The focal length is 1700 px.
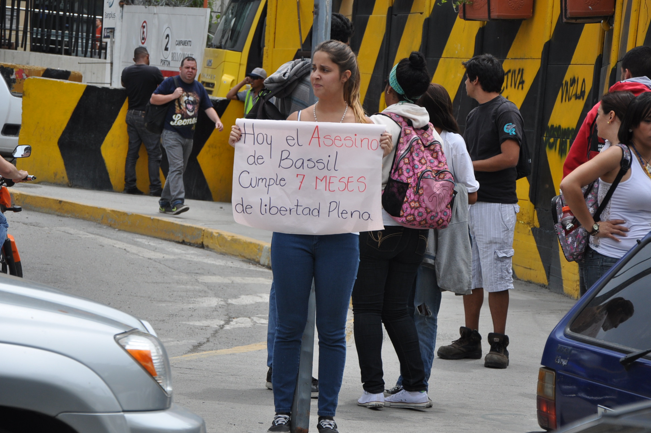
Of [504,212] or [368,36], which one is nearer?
[504,212]

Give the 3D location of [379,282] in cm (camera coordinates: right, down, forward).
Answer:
(28, 34, 882)

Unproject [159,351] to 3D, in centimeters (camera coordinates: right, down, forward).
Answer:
(-53, 43, 545)

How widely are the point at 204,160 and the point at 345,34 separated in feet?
53.5

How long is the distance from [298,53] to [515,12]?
9.17 m

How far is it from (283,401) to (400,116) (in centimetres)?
172

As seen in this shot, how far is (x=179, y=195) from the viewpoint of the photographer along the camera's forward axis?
21793 millimetres

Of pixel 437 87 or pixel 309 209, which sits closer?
pixel 309 209

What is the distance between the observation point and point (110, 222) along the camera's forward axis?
21330 millimetres

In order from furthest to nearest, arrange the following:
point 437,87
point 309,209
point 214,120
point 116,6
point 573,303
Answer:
point 116,6 > point 214,120 > point 573,303 > point 437,87 > point 309,209

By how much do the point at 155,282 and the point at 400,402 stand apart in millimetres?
6557

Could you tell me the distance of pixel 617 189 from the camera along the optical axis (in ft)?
28.3

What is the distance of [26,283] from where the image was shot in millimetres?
5828

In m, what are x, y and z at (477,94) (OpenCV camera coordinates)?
(1.05, -0.84, 11.69)

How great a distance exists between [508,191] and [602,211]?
295cm

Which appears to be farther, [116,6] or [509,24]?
[116,6]

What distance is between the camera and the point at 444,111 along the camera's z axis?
995 centimetres

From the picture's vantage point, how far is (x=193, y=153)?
25636 mm

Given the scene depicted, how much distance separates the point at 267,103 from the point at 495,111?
244 cm

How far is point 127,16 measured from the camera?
1675 inches

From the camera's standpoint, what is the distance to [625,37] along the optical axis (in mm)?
14792

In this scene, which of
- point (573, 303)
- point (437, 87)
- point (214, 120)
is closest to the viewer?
point (437, 87)

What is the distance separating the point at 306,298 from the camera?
767 centimetres
